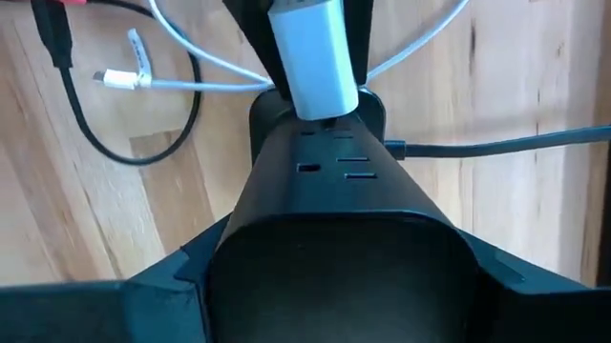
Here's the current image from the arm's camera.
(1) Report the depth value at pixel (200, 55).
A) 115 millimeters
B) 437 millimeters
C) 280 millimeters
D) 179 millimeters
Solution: D
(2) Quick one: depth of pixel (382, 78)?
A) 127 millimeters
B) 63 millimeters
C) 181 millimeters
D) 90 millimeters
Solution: C
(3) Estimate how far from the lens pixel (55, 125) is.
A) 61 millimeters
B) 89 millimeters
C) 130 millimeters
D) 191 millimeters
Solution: D
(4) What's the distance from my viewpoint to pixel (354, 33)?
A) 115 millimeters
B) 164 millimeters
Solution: A
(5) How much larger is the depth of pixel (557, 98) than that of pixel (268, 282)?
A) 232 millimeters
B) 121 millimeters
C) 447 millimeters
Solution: B
